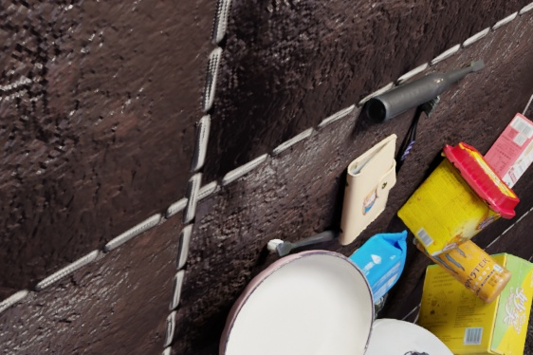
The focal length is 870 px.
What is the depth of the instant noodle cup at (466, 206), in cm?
113.1
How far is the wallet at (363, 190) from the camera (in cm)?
94.8
